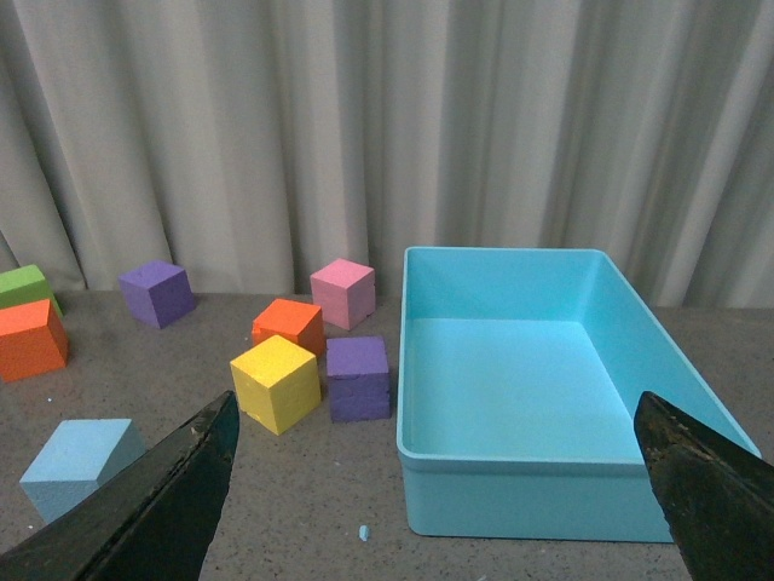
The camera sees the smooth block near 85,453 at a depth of 14.2 inches.
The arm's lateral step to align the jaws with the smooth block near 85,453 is 9.3 inches to the left.
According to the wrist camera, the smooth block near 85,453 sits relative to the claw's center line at 8.4 inches down.
